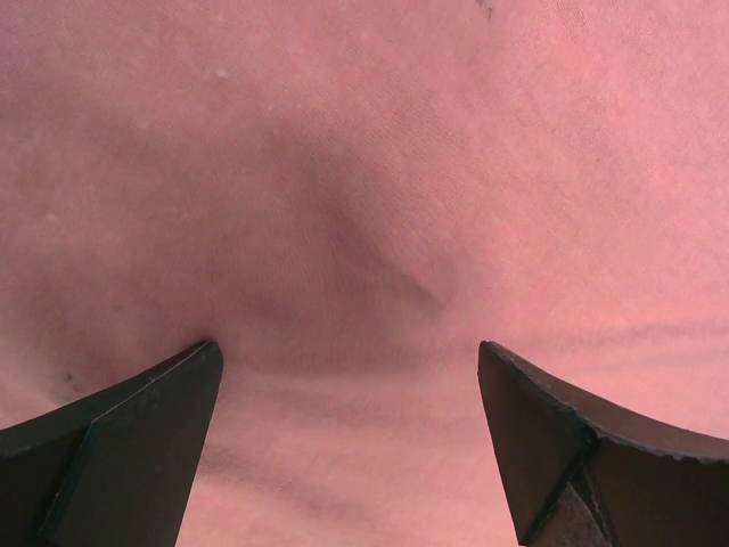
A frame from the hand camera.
Q1. distance gripper fingertips→the cloth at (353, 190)?
A: 0.027 m
B: 0.053 m
C: 0.014 m
A1. B

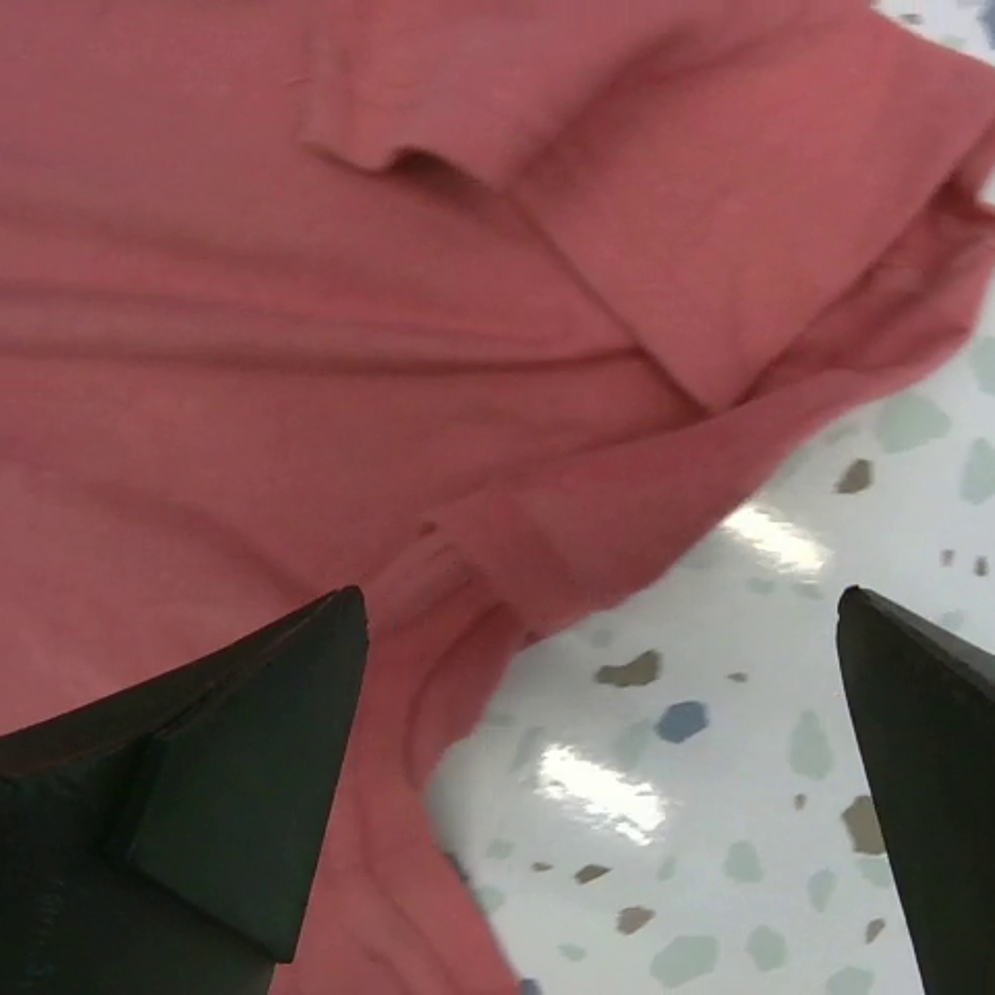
Q2. distance gripper fingertips→the cloth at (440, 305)?
A: 0.197 m
B: 0.104 m
A2. B

